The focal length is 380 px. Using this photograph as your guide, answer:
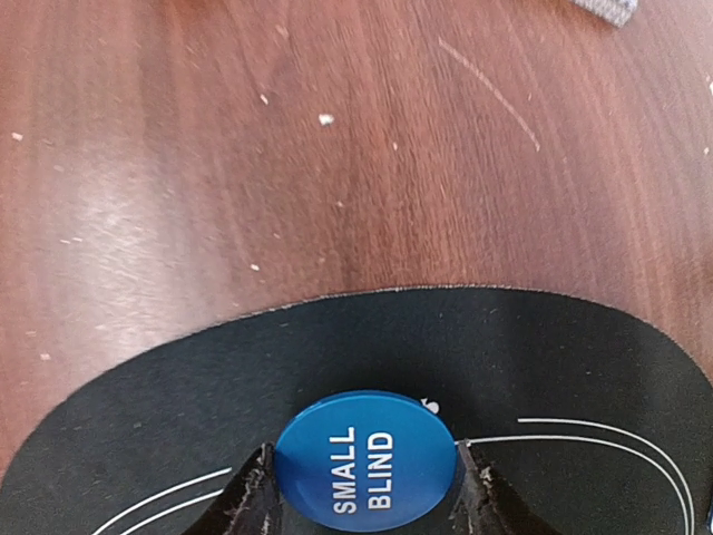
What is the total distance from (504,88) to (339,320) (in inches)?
4.02

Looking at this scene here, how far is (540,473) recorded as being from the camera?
0.12 m

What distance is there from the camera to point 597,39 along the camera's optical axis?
13.2 centimetres

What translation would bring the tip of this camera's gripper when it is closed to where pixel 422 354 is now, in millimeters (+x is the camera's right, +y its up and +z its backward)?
(17, 27, -22)

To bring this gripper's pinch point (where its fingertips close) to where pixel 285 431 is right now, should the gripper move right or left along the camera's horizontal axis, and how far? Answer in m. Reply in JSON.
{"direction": "left", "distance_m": 0.021}

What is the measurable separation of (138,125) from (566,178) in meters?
0.15

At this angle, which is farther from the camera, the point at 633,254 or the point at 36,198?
the point at 633,254

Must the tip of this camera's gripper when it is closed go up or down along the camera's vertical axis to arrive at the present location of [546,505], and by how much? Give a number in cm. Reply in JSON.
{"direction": "down", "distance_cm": 4.2}

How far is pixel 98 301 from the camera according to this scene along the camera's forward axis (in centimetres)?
10.5

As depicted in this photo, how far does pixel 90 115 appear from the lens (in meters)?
0.11

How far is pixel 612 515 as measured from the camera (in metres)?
0.12

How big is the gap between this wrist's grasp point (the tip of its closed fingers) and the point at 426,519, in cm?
4.6

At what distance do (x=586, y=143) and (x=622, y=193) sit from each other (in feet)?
0.09

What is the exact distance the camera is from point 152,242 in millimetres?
108

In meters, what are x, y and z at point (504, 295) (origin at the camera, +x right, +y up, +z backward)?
(0.047, -0.010, -0.118)

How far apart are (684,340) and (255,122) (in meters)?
0.20

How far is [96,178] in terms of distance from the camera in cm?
10.6

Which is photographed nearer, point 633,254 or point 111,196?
point 111,196

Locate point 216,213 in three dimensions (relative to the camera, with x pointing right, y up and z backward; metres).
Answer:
(-0.045, 0.016, -0.111)

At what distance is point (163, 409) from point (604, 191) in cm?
17.9

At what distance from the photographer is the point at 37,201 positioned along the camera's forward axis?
0.337 feet

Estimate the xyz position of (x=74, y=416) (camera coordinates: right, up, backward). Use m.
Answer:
(-0.102, -0.054, -0.099)

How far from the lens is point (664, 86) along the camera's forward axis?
0.14 metres

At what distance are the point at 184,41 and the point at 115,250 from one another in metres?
0.08
